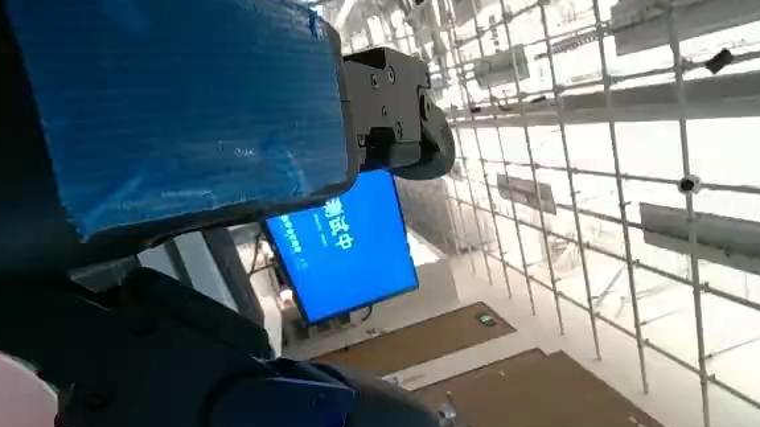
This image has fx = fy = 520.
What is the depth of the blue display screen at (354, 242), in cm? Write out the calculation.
Real size ≈ 34.0 cm
Edge pixels: (282, 269), (405, 224)
Size in pixels = √((405 - 282)² + (269 - 224)²) = 131 px
Depth = focal length × real size / size in pixels = 520 × 34.0 / 131 = 135.0 cm
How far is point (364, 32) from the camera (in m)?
4.650
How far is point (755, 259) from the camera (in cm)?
238.5
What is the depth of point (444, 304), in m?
4.640
